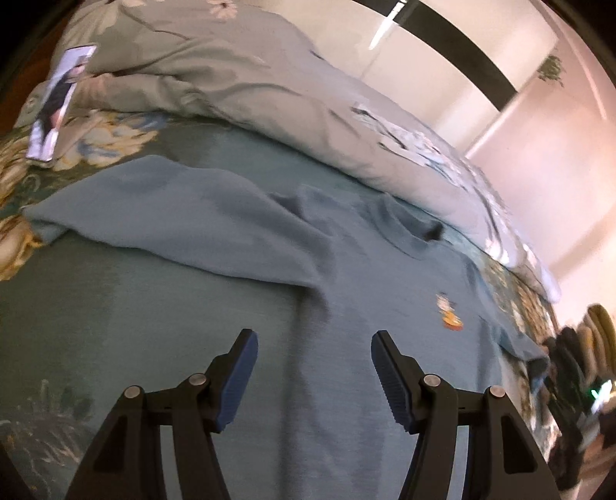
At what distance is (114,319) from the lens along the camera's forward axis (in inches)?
4.63

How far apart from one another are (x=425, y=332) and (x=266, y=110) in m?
0.339

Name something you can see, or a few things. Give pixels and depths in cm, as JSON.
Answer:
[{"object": "pale blue long-sleeved sweater", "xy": [346, 277], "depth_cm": 23.0}, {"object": "teal floral bedsheet", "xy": [115, 307], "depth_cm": 12.1}, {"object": "rumpled grey flowered duvet", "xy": [230, 77], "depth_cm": 22.5}]

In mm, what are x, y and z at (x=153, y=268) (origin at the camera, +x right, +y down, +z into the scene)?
(-121, 0, 150)

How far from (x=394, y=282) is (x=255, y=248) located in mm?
157

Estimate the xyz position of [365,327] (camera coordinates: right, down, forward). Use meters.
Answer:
(0.049, 0.053, 0.206)

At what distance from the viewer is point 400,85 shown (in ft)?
3.792

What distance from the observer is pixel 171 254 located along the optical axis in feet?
0.532

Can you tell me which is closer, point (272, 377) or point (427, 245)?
point (272, 377)

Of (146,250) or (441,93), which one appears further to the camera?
(441,93)

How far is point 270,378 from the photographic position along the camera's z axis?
14.9 centimetres

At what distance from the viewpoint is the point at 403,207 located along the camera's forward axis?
1.024 ft

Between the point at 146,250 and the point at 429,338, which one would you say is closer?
the point at 146,250

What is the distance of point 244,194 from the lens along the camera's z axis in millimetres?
227

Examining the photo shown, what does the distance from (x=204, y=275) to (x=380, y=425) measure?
0.185 m

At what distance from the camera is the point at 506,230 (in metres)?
0.513

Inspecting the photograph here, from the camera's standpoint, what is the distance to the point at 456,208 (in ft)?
1.316

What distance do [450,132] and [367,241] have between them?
1.818 metres
